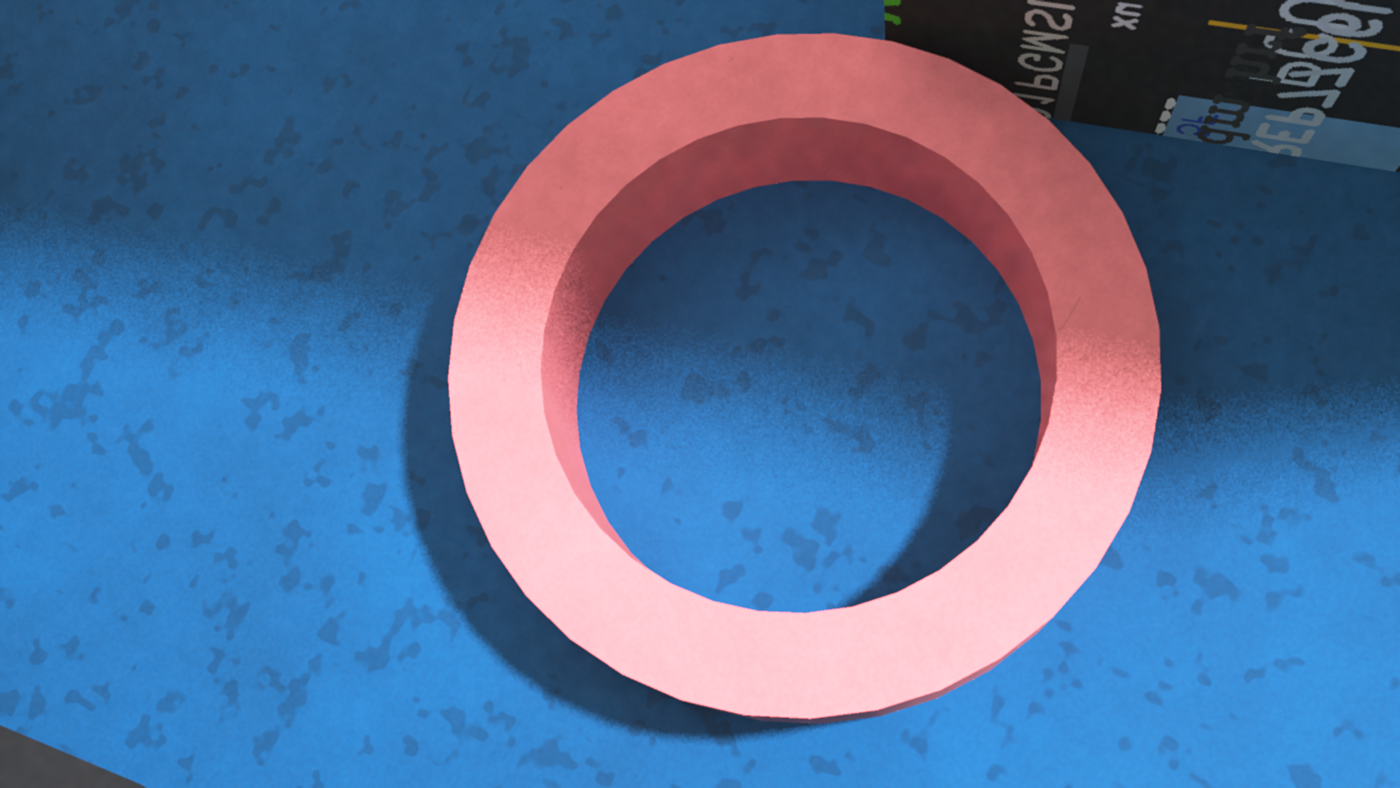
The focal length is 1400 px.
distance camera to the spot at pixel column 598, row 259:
8.9 in
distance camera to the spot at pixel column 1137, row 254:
8.0 in
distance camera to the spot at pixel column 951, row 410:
8.9 in
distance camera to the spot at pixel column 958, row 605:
7.6 in
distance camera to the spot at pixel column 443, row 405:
9.3 in
